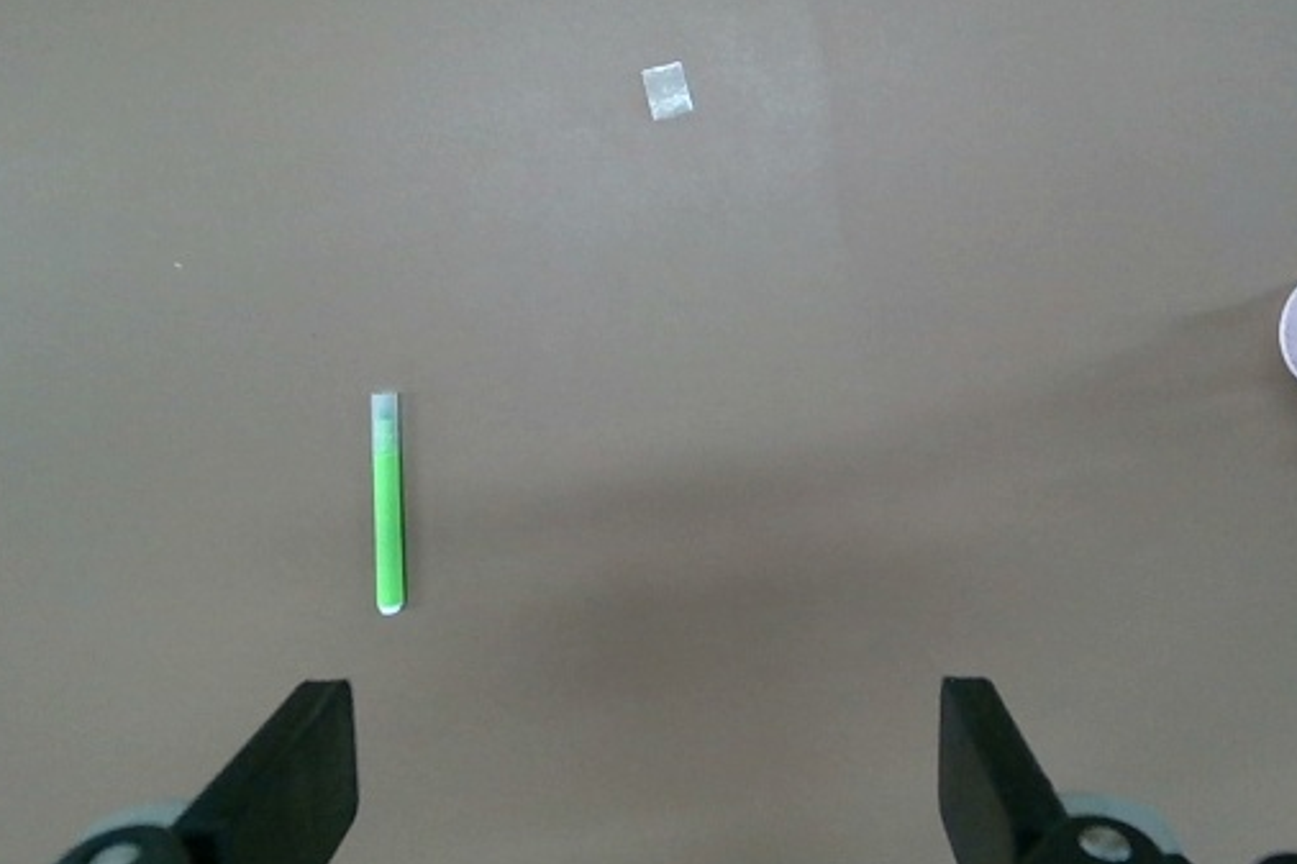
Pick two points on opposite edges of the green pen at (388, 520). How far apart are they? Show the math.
True size ≈ 13.1 cm
Edges: (385, 393), (391, 613)
Apparent size = √((391 - 385)² + (613 - 393)²) = 220 px
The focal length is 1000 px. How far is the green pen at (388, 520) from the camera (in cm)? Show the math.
Distance = focal length · true size / apparent size = 1000 · 13.1 / 220 = 59.5 cm
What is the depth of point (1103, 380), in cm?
59.5
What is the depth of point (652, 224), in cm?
58.2
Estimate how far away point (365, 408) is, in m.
0.58
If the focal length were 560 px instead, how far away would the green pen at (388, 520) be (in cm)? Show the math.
Distance = focal length · true size / apparent size = 560 · 13.1 / 220 = 33.3 cm
